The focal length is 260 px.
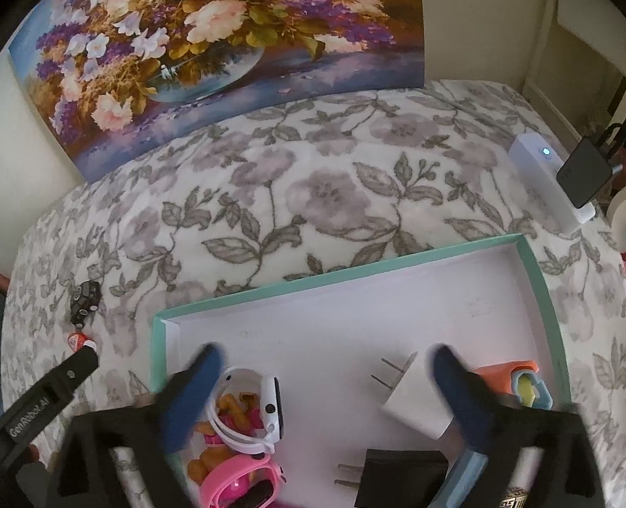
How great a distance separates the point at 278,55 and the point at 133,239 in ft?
0.91

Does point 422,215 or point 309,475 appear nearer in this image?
point 309,475

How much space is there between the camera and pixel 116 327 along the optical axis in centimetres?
21.1

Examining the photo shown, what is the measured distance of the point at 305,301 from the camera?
0.18 metres

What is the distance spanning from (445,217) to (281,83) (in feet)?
0.83

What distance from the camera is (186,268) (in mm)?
220

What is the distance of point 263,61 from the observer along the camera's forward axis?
0.25 meters

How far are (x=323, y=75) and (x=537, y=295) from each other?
32.7 centimetres

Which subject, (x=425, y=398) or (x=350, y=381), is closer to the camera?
(x=425, y=398)

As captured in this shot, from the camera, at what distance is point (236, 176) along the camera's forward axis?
257 mm

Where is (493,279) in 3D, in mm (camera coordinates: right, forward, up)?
(137, 165, -18)

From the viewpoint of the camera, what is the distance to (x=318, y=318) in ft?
0.58

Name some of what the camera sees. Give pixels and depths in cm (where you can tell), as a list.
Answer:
- orange case (511,379): 8.3 cm
- bottle (79,341)
- teal-rimmed white box (537,277): 13.7 cm
- black adapter (584,175)
- pink watch (243,487): 11.0 cm
- black plug (405,481): 10.0 cm

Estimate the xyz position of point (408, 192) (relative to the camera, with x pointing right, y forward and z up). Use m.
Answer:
(0.082, 0.212, 0.054)

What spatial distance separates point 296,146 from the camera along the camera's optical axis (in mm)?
257

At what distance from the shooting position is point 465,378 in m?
0.07

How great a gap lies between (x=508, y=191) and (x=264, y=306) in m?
0.24

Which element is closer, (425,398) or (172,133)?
(425,398)
